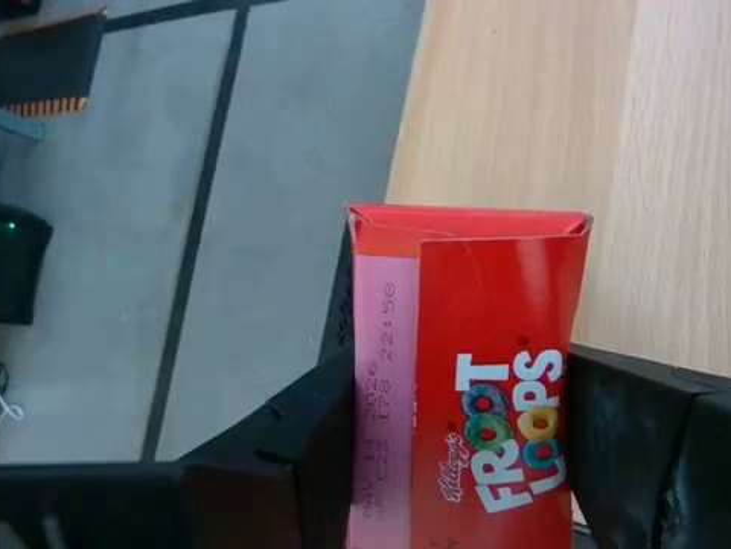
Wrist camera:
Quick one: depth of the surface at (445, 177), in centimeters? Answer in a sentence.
It's roughly 24.2cm from the lens.

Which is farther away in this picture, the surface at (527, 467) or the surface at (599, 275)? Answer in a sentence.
The surface at (599, 275) lies farther out.

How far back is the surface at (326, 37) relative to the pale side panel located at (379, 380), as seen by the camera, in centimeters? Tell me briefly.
Looks like 158.7cm.

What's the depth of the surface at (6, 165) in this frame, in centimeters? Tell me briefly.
Depth: 253.8cm.

